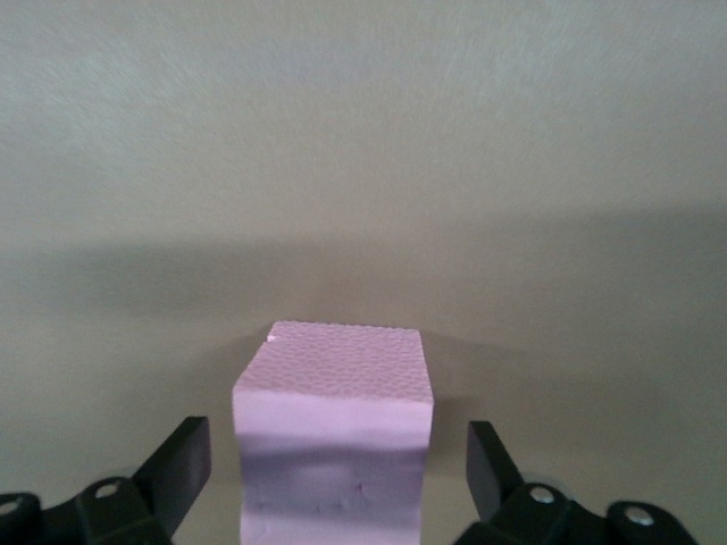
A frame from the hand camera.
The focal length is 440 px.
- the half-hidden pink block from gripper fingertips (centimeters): 5.0
